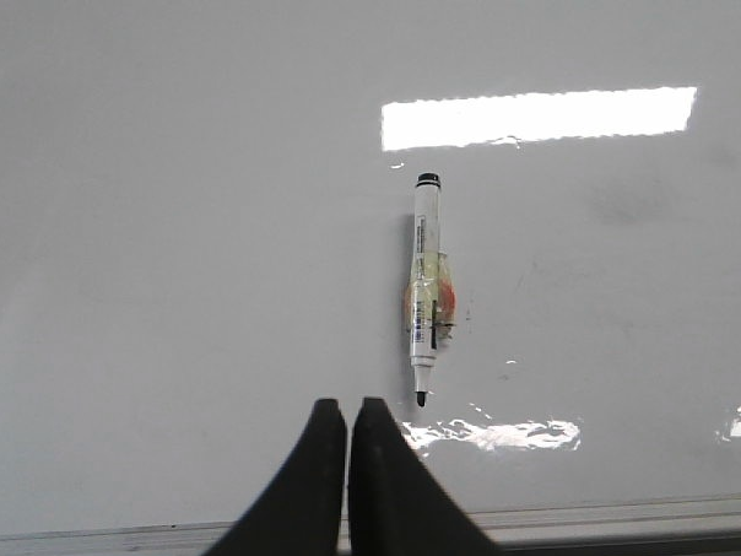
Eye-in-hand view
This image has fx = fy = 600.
Prompt: Teleop check — nudging the hand 9 centimetres forward, would it still be short of the marker?
1) Yes
2) No
Response: 1)

Prompt: Is the marker to the gripper's left or to its right?
1) right
2) left
Response: 1)

